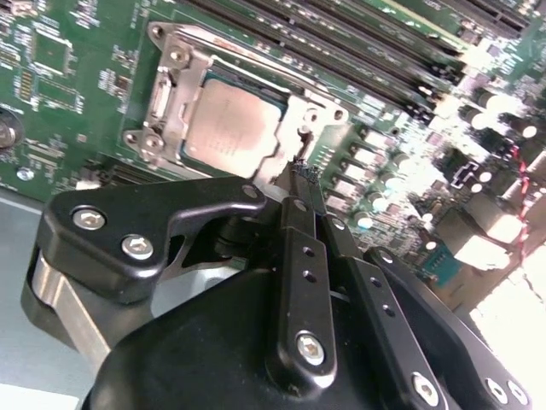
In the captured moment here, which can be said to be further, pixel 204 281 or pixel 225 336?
pixel 204 281

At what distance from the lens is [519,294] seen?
0.566 feet

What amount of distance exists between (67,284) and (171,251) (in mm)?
31

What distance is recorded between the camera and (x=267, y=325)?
7.2cm

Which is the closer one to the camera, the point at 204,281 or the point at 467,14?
the point at 467,14

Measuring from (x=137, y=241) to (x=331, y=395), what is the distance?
1.97 inches

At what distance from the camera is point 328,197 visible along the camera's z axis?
191 millimetres

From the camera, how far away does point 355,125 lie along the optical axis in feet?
0.576

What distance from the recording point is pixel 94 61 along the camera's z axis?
0.526ft

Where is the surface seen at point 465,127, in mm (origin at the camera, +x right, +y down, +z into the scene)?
(102, -40, 176)

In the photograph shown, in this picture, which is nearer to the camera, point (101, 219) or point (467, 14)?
point (101, 219)

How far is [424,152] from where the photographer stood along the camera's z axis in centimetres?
18.3

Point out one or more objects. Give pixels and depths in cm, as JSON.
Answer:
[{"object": "silvery cpu cover", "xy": [168, 102], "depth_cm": 16.4}]

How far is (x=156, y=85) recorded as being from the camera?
161 mm

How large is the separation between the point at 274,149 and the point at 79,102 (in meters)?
0.102

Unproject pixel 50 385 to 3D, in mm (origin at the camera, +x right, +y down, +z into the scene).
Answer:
(-88, 72, 132)

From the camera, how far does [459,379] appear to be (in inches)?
3.24
